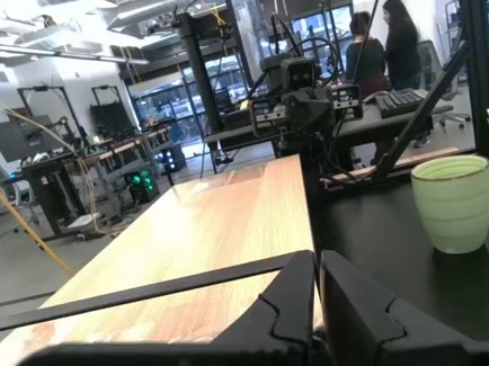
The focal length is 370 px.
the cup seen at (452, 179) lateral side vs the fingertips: right
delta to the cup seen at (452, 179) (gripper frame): right by 6.9 inches, down by 2.1 inches and forward by 11.4 inches
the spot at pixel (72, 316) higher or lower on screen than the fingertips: lower
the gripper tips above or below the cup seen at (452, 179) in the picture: below
